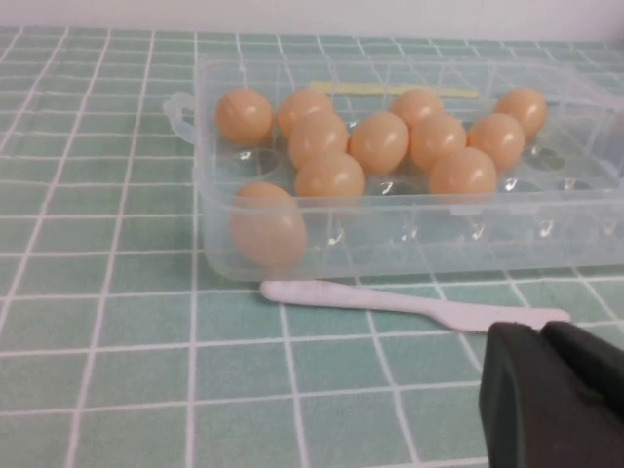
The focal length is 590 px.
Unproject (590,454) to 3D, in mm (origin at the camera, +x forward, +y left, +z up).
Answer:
(67, -31, -24)

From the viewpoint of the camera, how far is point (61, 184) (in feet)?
1.387

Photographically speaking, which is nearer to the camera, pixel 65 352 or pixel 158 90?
pixel 65 352

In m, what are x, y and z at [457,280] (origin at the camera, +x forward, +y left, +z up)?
(0.359, -0.087, -0.025)

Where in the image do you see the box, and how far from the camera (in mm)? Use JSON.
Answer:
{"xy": [507, 239], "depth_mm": 343}

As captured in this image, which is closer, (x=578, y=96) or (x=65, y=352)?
(x=65, y=352)

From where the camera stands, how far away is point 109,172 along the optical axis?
440 mm

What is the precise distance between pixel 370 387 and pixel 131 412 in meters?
0.111

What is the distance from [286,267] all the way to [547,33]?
60.0cm

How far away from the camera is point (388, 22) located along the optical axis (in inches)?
28.76

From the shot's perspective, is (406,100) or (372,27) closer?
(406,100)

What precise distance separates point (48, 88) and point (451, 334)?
446 mm

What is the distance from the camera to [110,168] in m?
0.446

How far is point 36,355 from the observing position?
292 millimetres

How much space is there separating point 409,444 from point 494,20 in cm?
62.9

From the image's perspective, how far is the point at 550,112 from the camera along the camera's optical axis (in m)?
0.513

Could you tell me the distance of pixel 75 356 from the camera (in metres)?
0.293

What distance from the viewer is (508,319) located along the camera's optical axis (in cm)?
33.2
